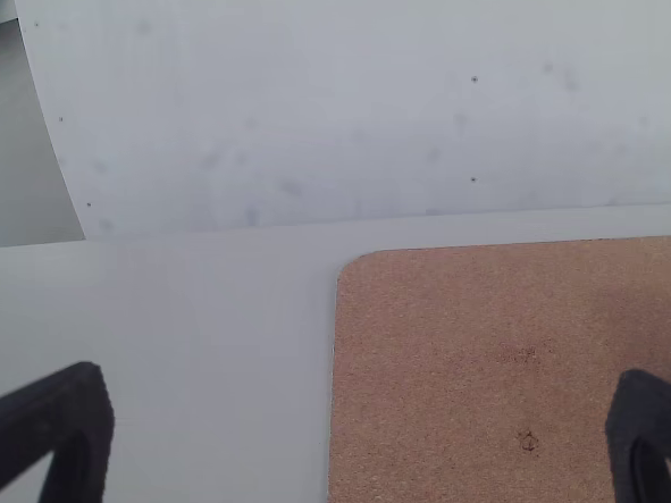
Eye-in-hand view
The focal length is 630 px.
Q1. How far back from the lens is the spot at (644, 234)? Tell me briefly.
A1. I'd estimate 48.7cm.

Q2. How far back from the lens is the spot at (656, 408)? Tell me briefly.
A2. I'd estimate 7.7cm.

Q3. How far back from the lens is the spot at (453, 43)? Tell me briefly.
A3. I'd estimate 69.9cm.

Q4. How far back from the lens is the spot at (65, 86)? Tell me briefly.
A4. I'd estimate 73.2cm.

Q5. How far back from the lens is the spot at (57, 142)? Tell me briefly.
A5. I'd estimate 78.5cm.

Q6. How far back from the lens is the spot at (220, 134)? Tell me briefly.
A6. I'd estimate 78.4cm.

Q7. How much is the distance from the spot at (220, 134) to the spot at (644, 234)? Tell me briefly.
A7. ~52.8cm

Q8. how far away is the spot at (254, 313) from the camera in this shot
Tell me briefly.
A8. Roughly 46.2cm.

